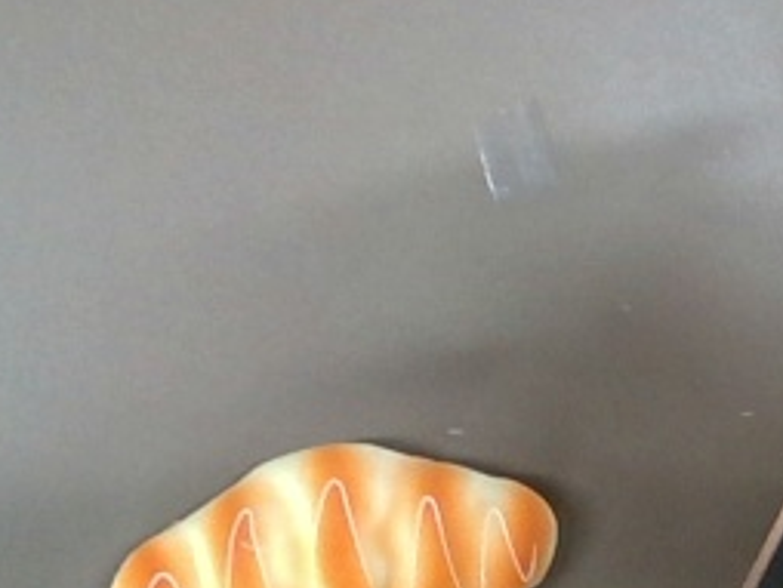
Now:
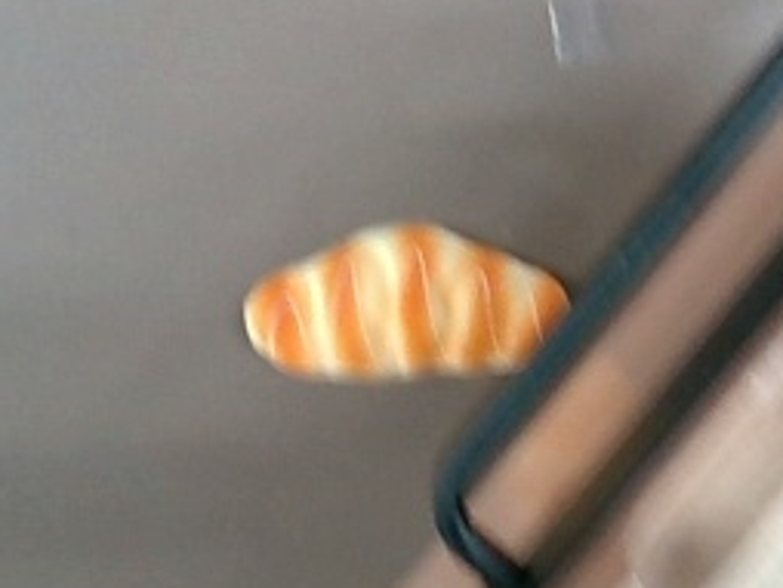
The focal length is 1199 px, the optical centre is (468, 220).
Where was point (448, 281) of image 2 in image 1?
[384, 519]
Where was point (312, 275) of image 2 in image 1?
[196, 539]
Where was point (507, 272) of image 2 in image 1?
[464, 494]
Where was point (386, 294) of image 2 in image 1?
[300, 548]
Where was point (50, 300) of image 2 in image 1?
out of view
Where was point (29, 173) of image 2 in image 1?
out of view
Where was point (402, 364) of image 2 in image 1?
out of view
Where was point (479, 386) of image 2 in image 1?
out of view
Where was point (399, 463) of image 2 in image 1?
out of view
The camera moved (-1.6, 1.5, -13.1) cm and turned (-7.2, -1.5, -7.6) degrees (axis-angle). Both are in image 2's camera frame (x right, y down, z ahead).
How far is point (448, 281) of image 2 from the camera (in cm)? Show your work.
In image 1: (384, 519)
Lens distortion: small
Without the rotation = (384, 519) rotated by (7.2, 1.5, 7.6) degrees = (389, 352)
Disparity in y = 352 - 281 = 71 px
Pixels from centre = 352 - 220 = 132 px
Depth = (focal length * move down - pixels from centre * move ahead) / disparity = (1199 * 1.5 - 132 * (-13.1)) / 71 = (1798.5 - (-1729.2)) / 71 = 3527.7 / 71 = 49.7 cm
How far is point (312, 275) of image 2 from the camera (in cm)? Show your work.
In image 1: (196, 539)
Lens distortion: small
Without the rotation = (196, 539) rotated by (7.2, 1.5, 7.6) degrees = (206, 346)
Disparity in x = 206 - 312 = -106 px
Pixels from centre = 206 - 468 = -262 px
Depth = (focal length * move right - pixels from centre * move ahead) / disparity = (1199 * (-1.6) - (-262) * (-13.1)) / (-106) = (-1918.4 - 3432.2) / (-106) = -5350.6 / (-106) = 50.5 cm
